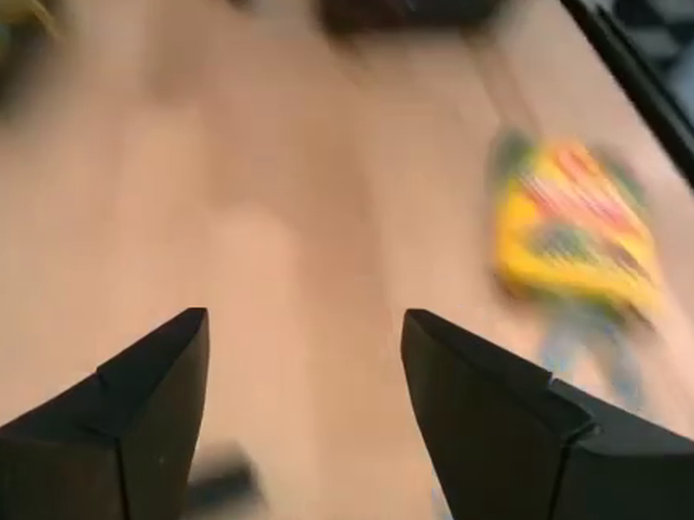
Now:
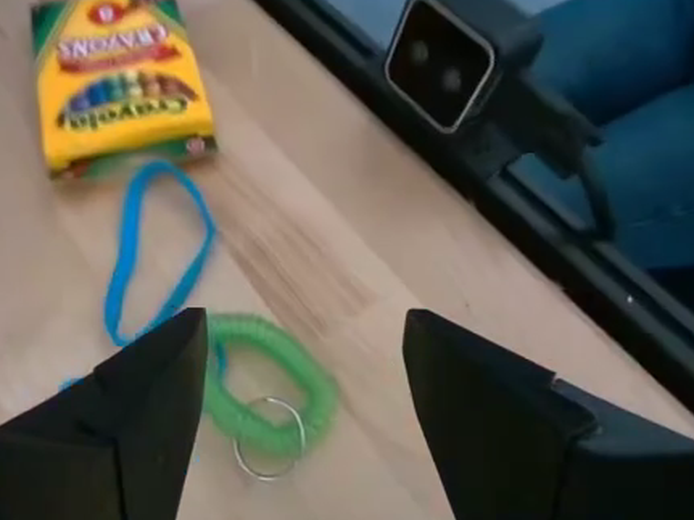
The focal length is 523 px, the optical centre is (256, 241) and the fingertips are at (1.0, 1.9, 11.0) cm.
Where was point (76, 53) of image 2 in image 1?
[540, 190]
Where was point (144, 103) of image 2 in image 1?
[595, 261]
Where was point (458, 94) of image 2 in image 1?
out of view
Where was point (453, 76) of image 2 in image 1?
out of view
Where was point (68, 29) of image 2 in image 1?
[536, 167]
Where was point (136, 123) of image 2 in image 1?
[583, 272]
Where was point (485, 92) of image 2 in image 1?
out of view
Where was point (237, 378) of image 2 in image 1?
out of view
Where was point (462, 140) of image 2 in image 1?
out of view
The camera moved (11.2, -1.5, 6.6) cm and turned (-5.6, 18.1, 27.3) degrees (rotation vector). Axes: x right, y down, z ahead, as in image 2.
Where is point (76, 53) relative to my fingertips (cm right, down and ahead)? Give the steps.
In image 1: (540, 190)
Lens distortion: small
Corrected for the turn = (540, 190) rotated by (5.6, -18.1, -27.3) degrees = (301, 68)
Parallax in x = 301 − 76 = 225 px
Pixels from centre = 301 − 256 = 45 px
Depth = (focal length × move right − pixels from centre × move ahead) ÷ parallax = (523 × 11.2 − 45 × 6.6) ÷ 225 = (5857.6 − 297) ÷ 225 = 5560.6 ÷ 225 = 24.7 cm
Right of the camera = (x − centre x) × depth ÷ focal length = (76 − 256) × 24.7 ÷ 523 = -8.5 cm
Down from the camera = (y − centre y) × depth ÷ focal length = (53 − 241) × 24.7 ÷ 523 = -8.9 cm
From the fingertips = (right, down, depth) − fingertips = (-8.5, -8.9, 24.7) − (1.0, 1.9, 11.0) = (-9.5, -10.8, 13.7) cm
Between the fingers? no
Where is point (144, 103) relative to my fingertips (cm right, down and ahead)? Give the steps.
In image 1: (595, 261)
Lens distortion: small
Corrected for the turn = (595, 261) rotated by (5.6, -18.1, -27.3) degrees = (367, 108)
Parallax in x = 367 − 144 = 223 px
Pixels from centre = 367 − 256 = 111 px
Depth = (focal length × move right − pixels from centre × move ahead) ÷ parallax = (523 × 11.2 − 111 × 6.6) ÷ 223 = (5857.6 − 732.6) ÷ 223 = 5125 ÷ 223 = 23.0 cm
Right of the camera = (x − centre x) × depth ÷ focal length = (144 − 256) × 23.0 ÷ 523 = -4.9 cm
Down from the camera = (y − centre y) × depth ÷ focal length = (103 − 241) × 23.0 ÷ 523 = -6.1 cm
From the fingertips = (right, down, depth) − fingertips = (-4.9, -6.1, 23.0) − (1.0, 1.9, 11.0) = (-5.9, -8.0, 12.0) cm
Between the fingers? no
